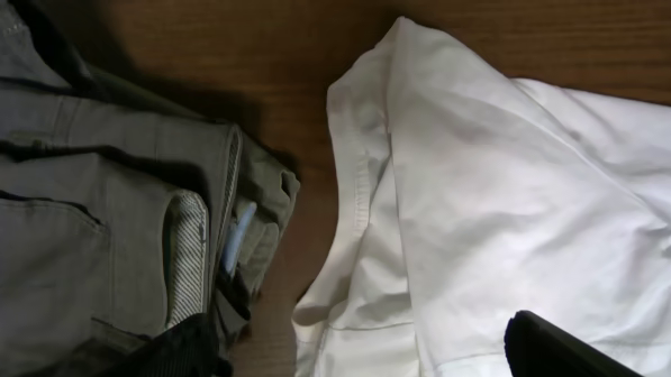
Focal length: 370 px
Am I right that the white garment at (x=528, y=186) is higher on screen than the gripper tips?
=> yes
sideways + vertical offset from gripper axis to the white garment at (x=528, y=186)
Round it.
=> right: 11 cm; down: 3 cm
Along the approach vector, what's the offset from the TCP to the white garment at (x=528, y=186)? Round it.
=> 16 cm
